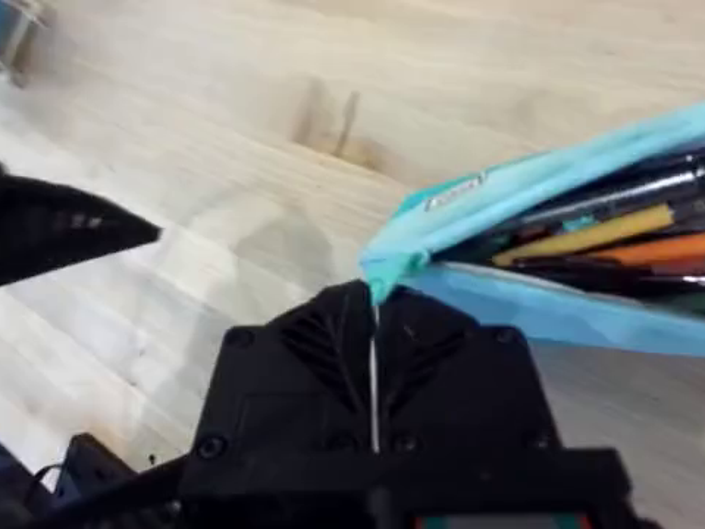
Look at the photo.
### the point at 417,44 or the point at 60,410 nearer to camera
the point at 417,44

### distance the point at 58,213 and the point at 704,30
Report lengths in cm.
31.5 cm

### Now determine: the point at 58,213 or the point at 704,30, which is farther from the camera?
the point at 704,30

